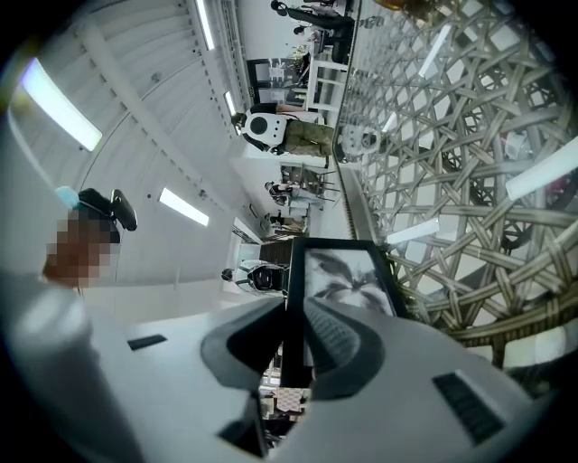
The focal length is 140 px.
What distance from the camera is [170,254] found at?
1.881 m

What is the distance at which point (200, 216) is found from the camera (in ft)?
6.953

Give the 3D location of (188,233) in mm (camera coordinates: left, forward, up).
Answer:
(2101, 2325, -88)

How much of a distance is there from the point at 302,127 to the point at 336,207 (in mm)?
1546

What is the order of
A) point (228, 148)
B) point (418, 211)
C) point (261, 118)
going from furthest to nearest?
point (228, 148) → point (261, 118) → point (418, 211)

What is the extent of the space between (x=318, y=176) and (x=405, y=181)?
2401mm

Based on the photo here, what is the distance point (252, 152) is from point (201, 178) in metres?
1.699

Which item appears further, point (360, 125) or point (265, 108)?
point (265, 108)

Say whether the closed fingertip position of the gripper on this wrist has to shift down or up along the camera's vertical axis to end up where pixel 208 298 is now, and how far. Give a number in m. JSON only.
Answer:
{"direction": "down", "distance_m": 1.698}

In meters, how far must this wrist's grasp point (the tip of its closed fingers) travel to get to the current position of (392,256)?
0.135

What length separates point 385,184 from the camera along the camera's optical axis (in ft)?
0.549

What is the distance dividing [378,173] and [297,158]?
11.771 feet

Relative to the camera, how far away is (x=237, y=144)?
3.441m

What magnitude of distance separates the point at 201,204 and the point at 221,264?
5.750 feet

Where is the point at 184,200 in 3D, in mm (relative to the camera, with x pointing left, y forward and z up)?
(2044, 2132, 546)

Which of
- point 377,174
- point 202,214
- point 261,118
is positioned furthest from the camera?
point 202,214

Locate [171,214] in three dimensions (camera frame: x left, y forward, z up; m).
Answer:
(2.082, 1.852, 0.248)

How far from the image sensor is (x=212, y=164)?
2.790 meters

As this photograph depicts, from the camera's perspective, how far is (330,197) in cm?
286.4

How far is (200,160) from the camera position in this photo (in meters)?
2.348

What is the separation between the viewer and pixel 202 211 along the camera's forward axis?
8.912 feet

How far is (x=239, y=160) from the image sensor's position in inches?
133.80

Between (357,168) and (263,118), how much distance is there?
4.647ft

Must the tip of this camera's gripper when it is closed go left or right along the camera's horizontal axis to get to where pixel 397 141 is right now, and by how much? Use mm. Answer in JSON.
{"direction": "right", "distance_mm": 143}

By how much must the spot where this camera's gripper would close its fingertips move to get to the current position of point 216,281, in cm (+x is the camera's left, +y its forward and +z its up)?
(207.8, 315.3, -136.0)

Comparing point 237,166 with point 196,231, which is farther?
point 237,166

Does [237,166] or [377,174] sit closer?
[377,174]
